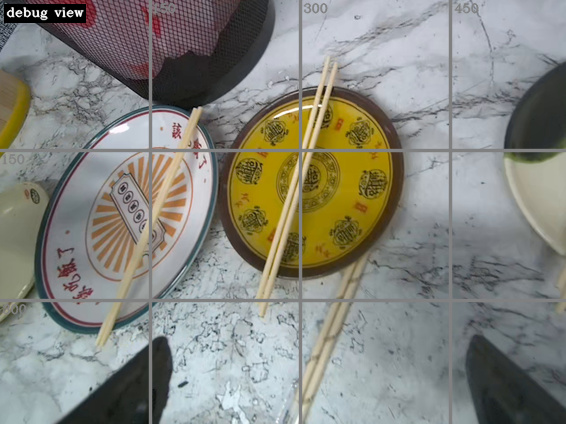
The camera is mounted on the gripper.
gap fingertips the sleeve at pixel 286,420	5.3in
